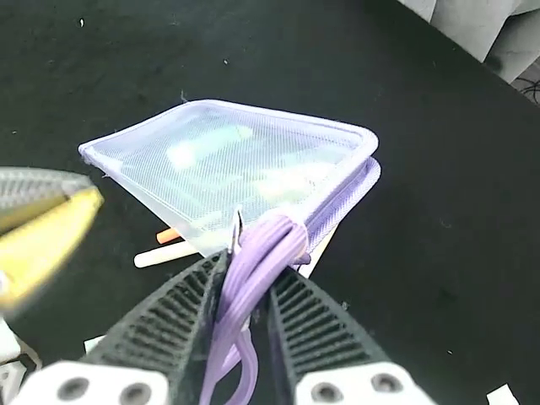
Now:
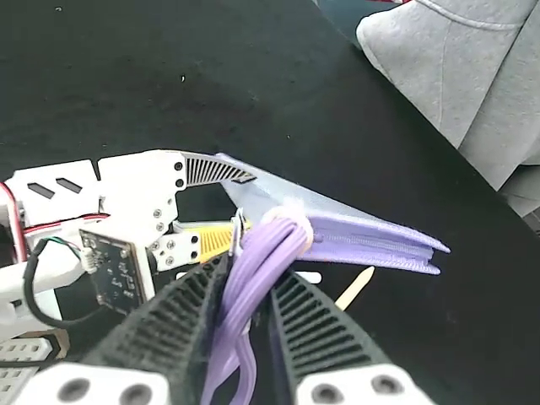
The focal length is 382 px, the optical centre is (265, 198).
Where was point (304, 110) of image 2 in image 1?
[237, 21]
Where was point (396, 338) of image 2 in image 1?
[391, 261]
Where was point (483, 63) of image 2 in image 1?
out of view
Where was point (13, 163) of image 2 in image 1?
out of view
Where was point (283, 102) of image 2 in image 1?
[211, 18]
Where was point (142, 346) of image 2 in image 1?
on the gripper
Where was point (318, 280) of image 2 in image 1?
hidden
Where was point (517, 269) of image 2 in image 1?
[517, 149]
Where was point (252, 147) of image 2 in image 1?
[186, 86]
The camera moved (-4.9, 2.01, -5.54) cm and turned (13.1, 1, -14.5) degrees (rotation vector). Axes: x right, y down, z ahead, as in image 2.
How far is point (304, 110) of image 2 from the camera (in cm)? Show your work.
In image 1: (237, 21)
Lens distortion: small
Without the rotation = (237, 21) rotated by (-13.1, -1, 14.5) degrees = (264, 116)
Parallax in x = 264 - 304 = -40 px
Pixels from centre = 264 - 265 = -1 px
Depth = (focal length × move right - pixels from centre × move ahead) / parallax = (382 × (-4.9) - (-1) × (-5.54)) / (-40) = (-1871.8 - 5.54) / (-40) = -1877.34 / (-40) = 46.9 cm
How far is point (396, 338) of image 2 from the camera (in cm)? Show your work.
In image 1: (391, 261)
Lens distortion: small
Without the rotation = (391, 261) rotated by (-13.1, -1, 14.5) degrees = (360, 386)
Parallax in y = 386 - 338 = 48 px
Pixels from centre = 386 - 198 = 188 px
Depth = (focal length × move down - pixels from centre × move ahead) / parallax = (382 × 2.01 - 188 × (-5.54)) / 48 = (767.82 - (-1041.52)) / 48 = 1809.34 / 48 = 37.7 cm
